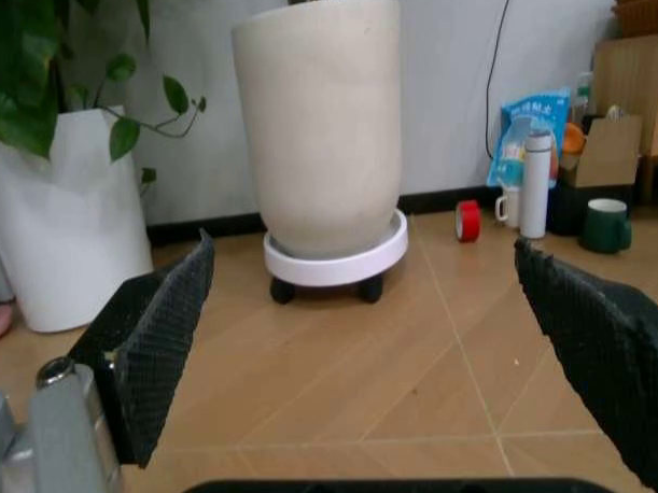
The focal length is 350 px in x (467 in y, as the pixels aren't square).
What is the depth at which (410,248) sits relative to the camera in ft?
3.542

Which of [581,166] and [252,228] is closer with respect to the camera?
[581,166]

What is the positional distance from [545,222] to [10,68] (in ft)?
4.361

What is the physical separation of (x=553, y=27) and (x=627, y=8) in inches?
7.16

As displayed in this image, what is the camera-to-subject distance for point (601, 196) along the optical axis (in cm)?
95.9

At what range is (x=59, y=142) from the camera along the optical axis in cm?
81.9

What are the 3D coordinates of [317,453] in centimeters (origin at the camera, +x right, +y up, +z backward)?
(-1.8, -24.1, -53.7)

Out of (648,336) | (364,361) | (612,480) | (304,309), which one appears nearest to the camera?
(648,336)

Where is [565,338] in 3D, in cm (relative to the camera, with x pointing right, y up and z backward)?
(7.0, -2.0, -10.2)

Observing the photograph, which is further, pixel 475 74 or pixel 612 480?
pixel 475 74

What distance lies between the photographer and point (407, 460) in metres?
0.510

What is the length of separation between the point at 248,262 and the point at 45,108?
603mm

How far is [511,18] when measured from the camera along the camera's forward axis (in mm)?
1126

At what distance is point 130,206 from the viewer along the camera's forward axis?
3.332ft

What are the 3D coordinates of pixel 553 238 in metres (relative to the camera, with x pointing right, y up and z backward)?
(0.653, 0.017, -1.006)

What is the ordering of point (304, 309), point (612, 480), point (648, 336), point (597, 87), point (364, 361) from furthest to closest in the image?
point (597, 87)
point (304, 309)
point (364, 361)
point (612, 480)
point (648, 336)

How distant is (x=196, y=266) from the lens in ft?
0.341

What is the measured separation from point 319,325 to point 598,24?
3.788 feet

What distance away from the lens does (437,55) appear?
46.02 inches

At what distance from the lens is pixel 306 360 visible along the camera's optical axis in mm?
720

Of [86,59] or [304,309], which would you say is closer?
[304,309]

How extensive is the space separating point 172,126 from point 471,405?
122.0 cm

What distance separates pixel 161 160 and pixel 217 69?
34.9 centimetres
